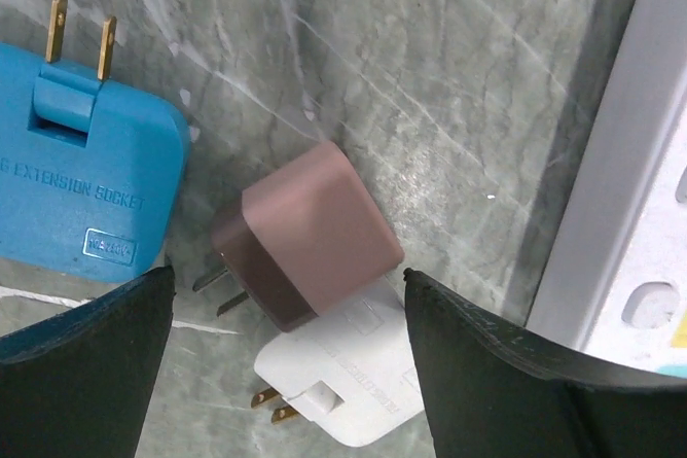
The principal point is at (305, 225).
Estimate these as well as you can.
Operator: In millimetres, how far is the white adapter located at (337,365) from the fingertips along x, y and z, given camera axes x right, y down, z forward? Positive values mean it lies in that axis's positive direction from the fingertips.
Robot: (17, 32, 5)
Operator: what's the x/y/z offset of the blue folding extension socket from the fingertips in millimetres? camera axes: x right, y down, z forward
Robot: (-60, -38, -34)
